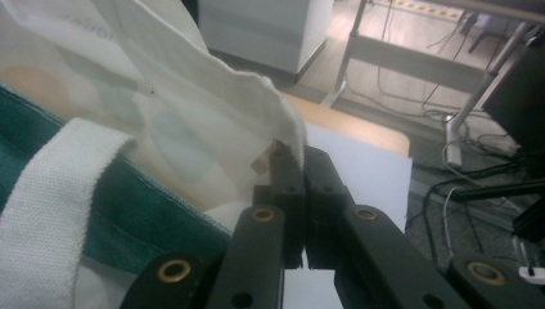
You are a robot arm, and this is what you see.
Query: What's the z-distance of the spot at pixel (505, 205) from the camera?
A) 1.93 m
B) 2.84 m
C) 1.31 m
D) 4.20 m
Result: C)
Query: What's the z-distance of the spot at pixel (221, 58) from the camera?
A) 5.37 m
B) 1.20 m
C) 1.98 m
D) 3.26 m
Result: C)
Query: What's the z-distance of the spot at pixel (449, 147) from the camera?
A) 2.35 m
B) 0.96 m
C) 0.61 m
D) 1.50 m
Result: D)
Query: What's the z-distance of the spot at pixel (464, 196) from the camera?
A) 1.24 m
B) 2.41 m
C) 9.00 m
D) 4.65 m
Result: A)
